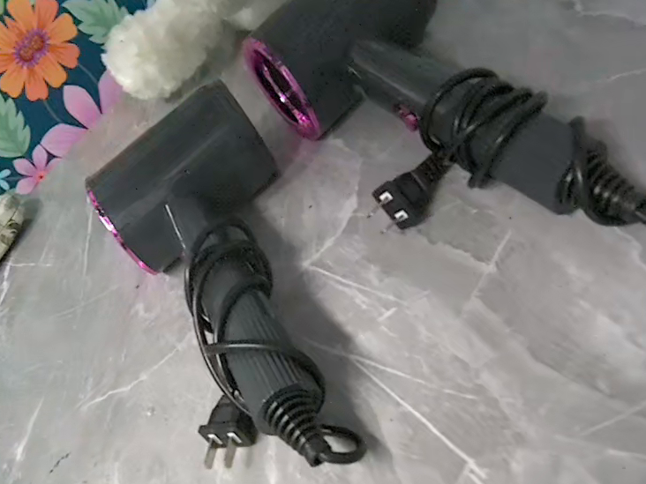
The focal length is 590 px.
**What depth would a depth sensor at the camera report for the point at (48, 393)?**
15.7 inches

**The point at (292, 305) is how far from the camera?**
13.7 inches

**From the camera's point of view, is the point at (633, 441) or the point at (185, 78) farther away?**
the point at (185, 78)

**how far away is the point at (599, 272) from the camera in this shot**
11.1 inches

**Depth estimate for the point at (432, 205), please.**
13.7 inches

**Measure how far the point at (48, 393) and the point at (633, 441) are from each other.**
14.0 inches

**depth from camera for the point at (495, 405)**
10.3 inches

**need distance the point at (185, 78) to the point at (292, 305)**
10.8 inches

